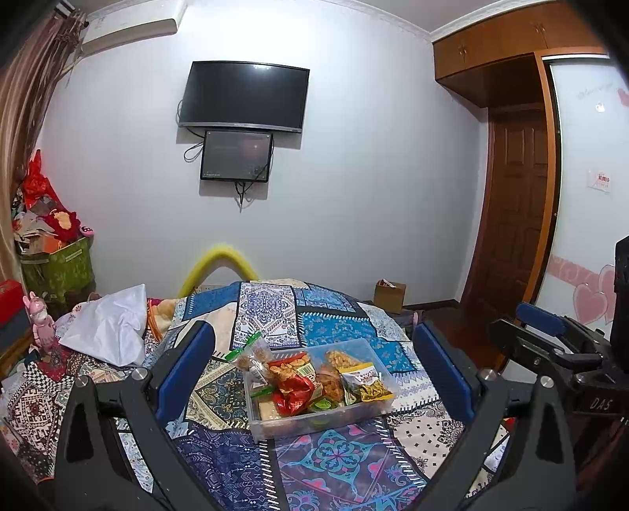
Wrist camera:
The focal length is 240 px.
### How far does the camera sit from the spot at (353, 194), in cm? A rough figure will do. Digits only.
154

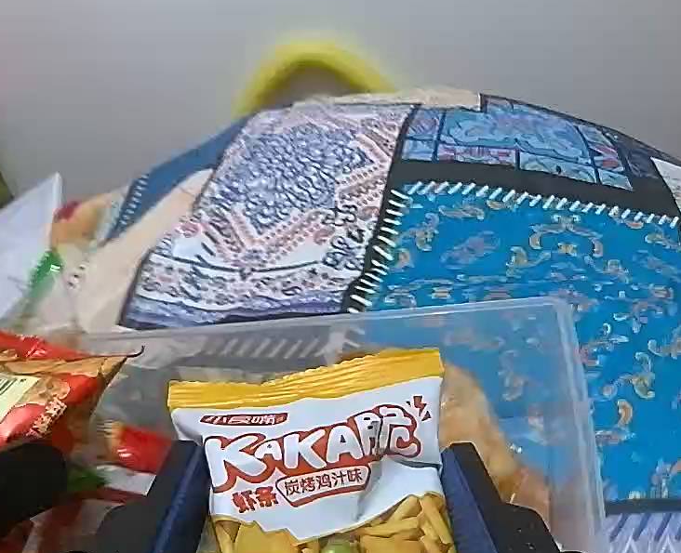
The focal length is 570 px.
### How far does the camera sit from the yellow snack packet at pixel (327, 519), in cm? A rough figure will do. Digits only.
10

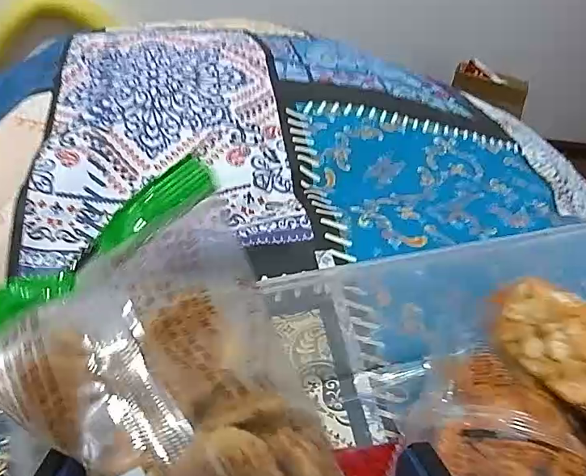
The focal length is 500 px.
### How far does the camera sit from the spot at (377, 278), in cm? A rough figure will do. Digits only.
17

